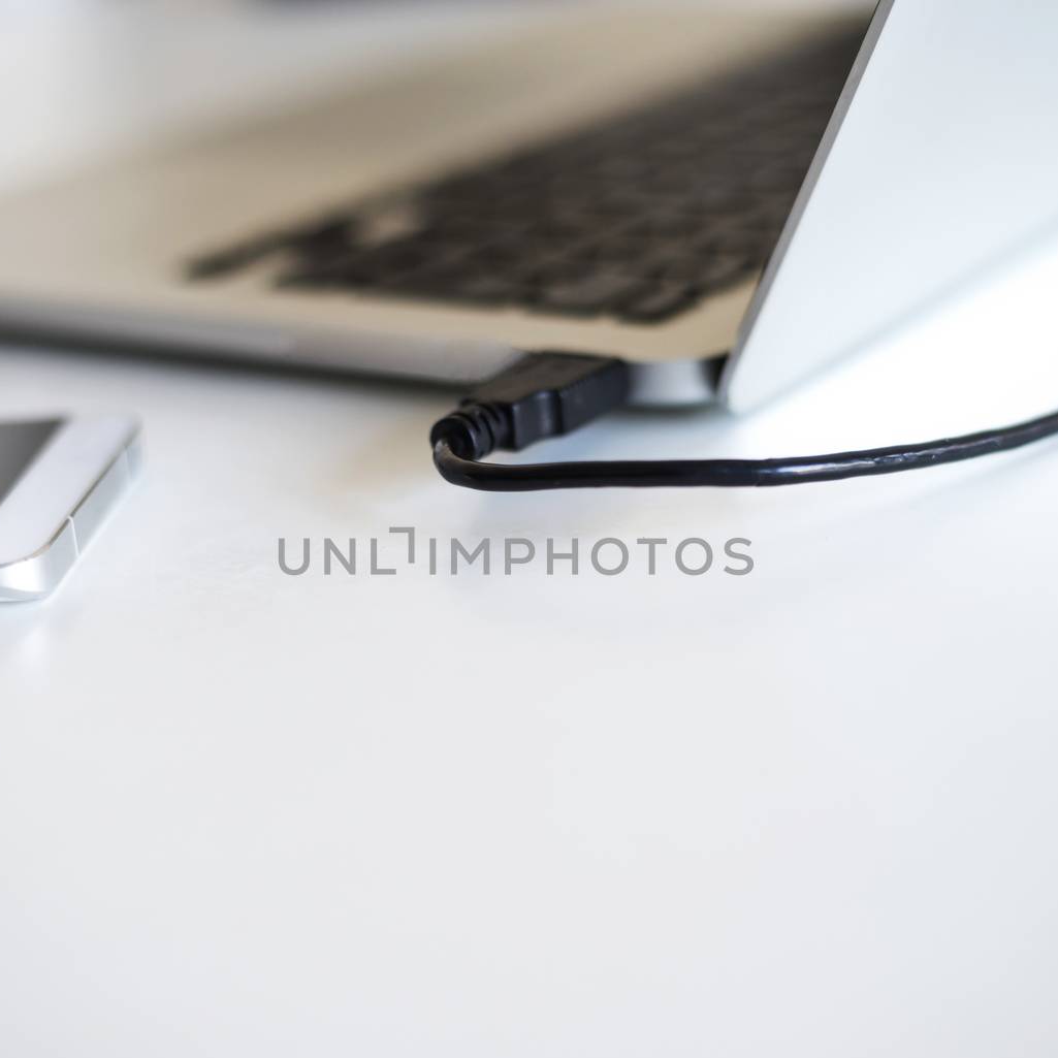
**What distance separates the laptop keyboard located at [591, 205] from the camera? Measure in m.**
0.604 m.

